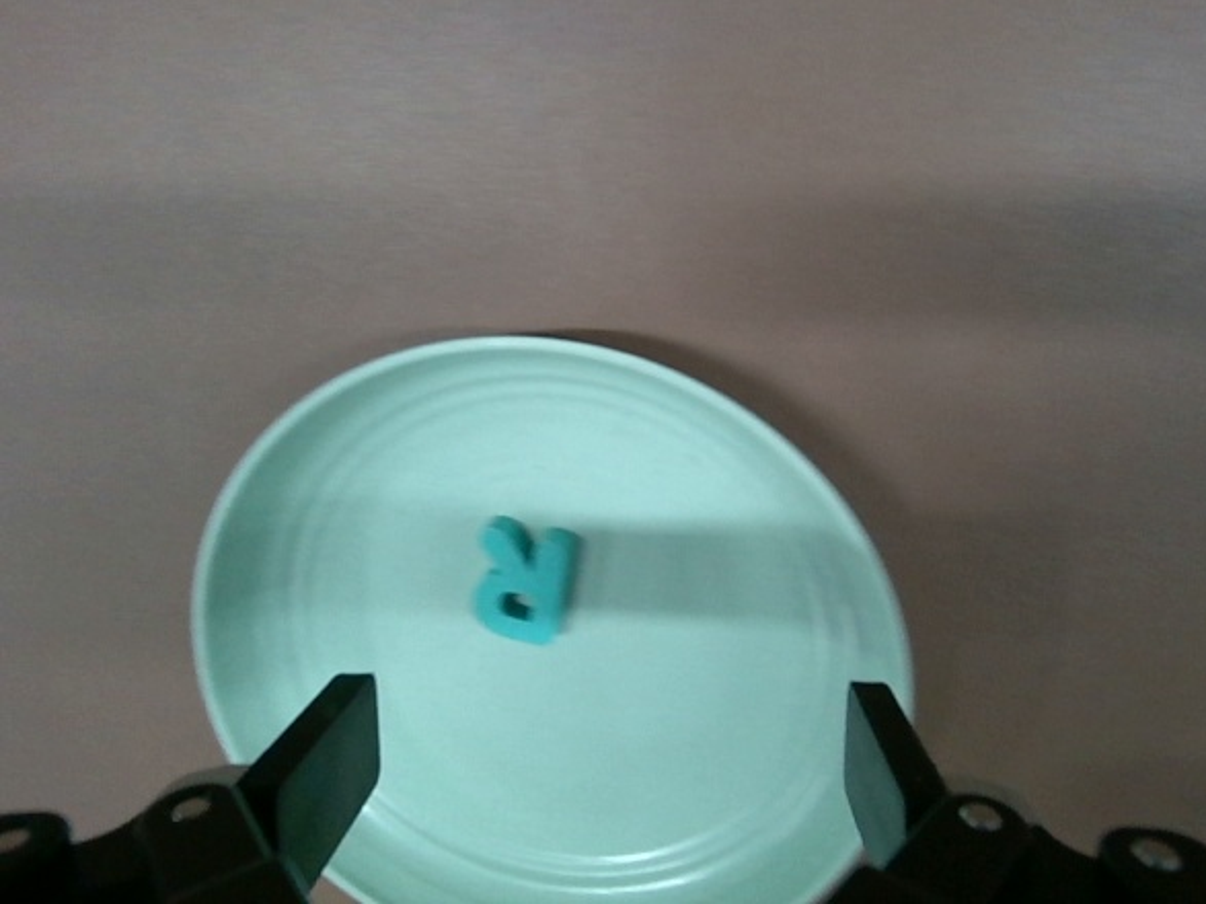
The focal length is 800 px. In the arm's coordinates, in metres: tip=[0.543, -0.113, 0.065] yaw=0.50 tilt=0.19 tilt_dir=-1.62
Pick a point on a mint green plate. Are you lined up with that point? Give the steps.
Mint green plate: pixel (309, 514)
Where the gripper would land: (651, 577)
Error right in the picture ≈ -0.099 m
Error up in the picture ≈ 0.019 m
Picture right, in the arm's axes = (cos(yaw), sin(yaw)) = (cos(0.50), sin(0.50)) = (0.878, 0.479)
Picture up, in the arm's axes = (-sin(yaw), cos(yaw)) = (-0.479, 0.878)
Move = error right * picture right + error up * picture up = -0.099 * (0.878, 0.479) + 0.019 * (-0.479, 0.878) = (-0.096, -0.031) m
Target = tip + move = (0.543, -0.113) + (-0.096, -0.031) = (0.447, -0.144) m
Length of the move = sqrt((-0.096)^2 + (-0.031)^2) = 0.101 m
Lined up (within 0.02 m)? 0.101 >= 0.02, so no
